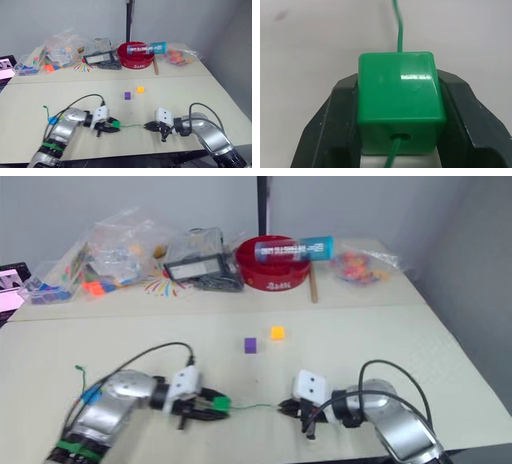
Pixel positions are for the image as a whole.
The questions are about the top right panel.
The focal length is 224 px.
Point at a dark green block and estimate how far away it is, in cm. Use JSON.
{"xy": [401, 95], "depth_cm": 7.4}
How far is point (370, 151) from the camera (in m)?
0.083
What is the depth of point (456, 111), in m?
0.064
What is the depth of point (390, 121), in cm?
7.0
